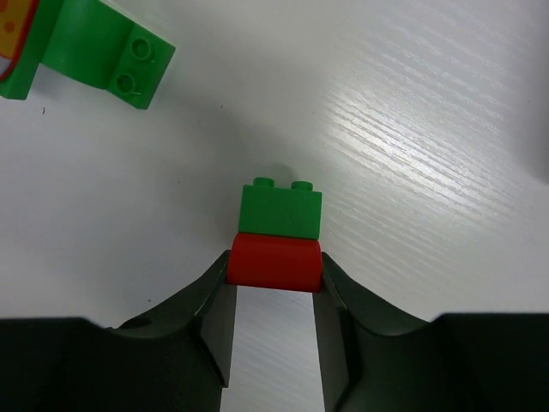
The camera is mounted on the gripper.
<question>Is the point at column 278, row 318 or is the point at column 214, row 302 the farther one from the camera?
[A] the point at column 278, row 318
[B] the point at column 214, row 302</question>
<answer>A</answer>
<question>Let me know the depth of the point at column 305, row 126.
[A] 4.7 cm
[B] 15.4 cm
[C] 8.5 cm</question>
<answer>B</answer>
<question>depth of the point at column 70, row 220
[A] 17.2 cm
[B] 9.9 cm</question>
<answer>A</answer>
<question>Along the viewing direction, how far away is the point at column 196, row 283?
[A] 10.5 cm
[B] 32.8 cm
[C] 18.6 cm</question>
<answer>A</answer>
<question>how far the point at column 305, row 126 from the point at column 437, row 200
[A] 10.8 cm
[B] 7.1 cm</question>
<answer>B</answer>
<question>Estimate depth: the point at column 437, row 200.
[A] 15.9 cm
[B] 10.6 cm</question>
<answer>A</answer>
<question>What is the depth value of the point at column 189, row 245?
[A] 73.0 cm
[B] 150.4 cm
[C] 35.5 cm
[D] 17.2 cm</question>
<answer>D</answer>
